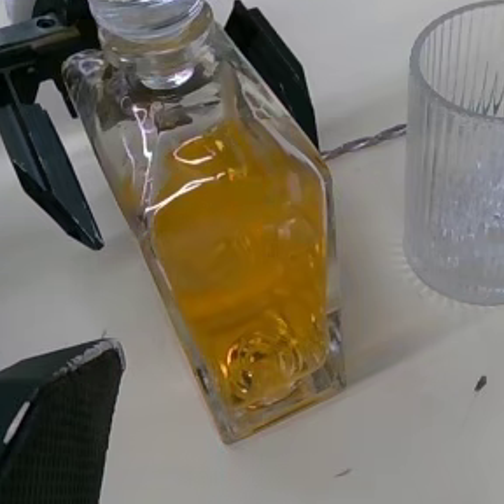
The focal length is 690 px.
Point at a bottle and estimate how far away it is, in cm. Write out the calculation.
Pixel: (223, 189)
Endpoints: (122, 211), (301, 131)
Size in pixels = sqrt((301 - 122)^2 + (211 - 131)^2) = 196 px
Physical size: about 5.2 cm
Distance from the camera = focal length * physical size / size in pixels = 690 * 5.2 / 196 = 18.3 cm
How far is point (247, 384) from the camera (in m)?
0.226
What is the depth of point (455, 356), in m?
0.264
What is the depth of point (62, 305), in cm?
29.0
